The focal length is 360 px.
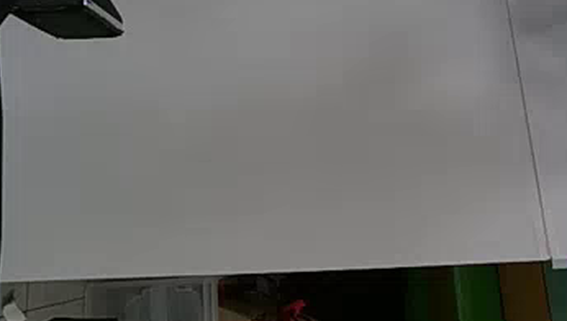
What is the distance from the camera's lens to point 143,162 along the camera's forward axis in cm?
47.0

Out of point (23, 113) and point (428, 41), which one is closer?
point (428, 41)

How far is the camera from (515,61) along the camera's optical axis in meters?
0.399

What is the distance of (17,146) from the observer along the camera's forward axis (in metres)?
0.519

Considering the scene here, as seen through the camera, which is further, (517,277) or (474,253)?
(517,277)

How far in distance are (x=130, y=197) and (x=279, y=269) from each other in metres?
0.216

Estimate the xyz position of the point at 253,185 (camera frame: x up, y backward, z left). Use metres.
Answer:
(-0.031, -0.432, 0.036)

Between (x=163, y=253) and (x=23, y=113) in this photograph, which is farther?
(x=23, y=113)

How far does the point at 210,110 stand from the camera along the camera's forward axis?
466 millimetres

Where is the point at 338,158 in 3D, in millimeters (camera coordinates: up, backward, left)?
(3, -417, -65)

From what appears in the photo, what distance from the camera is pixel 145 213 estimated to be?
454 millimetres

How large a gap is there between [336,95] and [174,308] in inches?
22.00

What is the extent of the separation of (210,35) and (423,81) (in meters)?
0.285

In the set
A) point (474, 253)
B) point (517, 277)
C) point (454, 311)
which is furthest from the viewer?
point (454, 311)

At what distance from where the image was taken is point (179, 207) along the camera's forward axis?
0.446m

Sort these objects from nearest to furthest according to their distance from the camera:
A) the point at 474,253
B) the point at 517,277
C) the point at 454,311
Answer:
the point at 474,253 < the point at 517,277 < the point at 454,311

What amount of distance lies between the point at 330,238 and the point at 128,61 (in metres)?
0.370

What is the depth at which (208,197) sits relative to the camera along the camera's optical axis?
441 mm

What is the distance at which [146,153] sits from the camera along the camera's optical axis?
472 mm

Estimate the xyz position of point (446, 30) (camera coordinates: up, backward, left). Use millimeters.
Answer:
(156, -423, -196)

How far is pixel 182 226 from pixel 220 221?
0.163ft

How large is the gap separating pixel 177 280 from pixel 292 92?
50.0cm

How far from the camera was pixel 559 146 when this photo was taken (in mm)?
370
